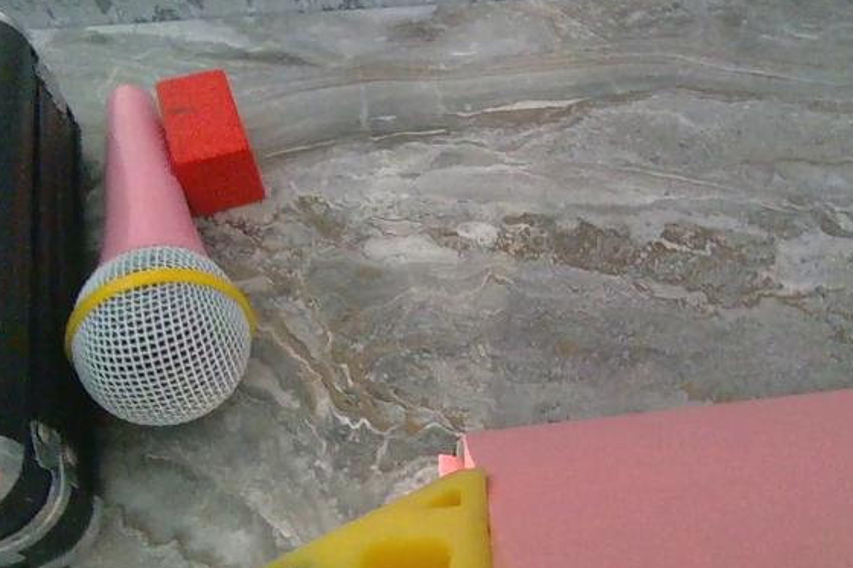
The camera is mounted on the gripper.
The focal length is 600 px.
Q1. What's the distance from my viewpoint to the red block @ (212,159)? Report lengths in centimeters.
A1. 23.6 cm

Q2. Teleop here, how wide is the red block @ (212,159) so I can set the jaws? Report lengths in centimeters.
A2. 3.0 cm

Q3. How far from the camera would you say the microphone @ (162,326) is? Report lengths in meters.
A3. 0.166 m

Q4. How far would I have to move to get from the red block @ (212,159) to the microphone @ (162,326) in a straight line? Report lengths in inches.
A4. 3.7 in

